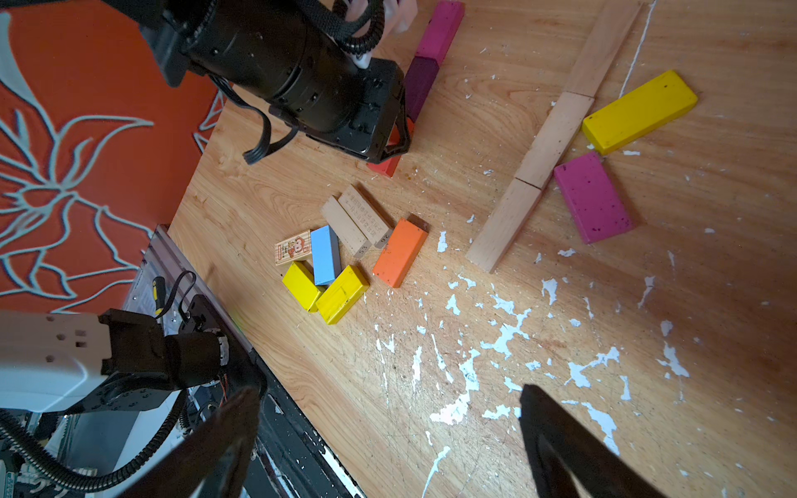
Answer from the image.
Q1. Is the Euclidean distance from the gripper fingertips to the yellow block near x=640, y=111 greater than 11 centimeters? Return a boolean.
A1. true

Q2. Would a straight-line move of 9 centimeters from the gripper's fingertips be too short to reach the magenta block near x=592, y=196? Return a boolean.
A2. true

